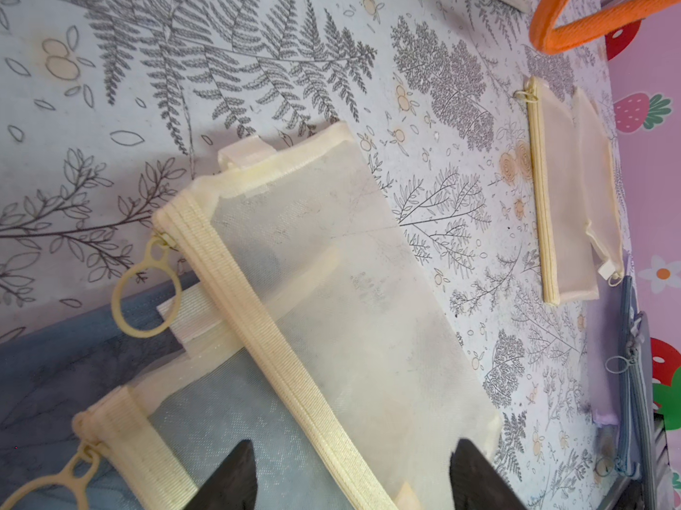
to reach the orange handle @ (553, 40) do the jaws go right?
Yes
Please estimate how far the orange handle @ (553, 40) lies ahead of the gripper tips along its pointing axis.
About 20.4 cm
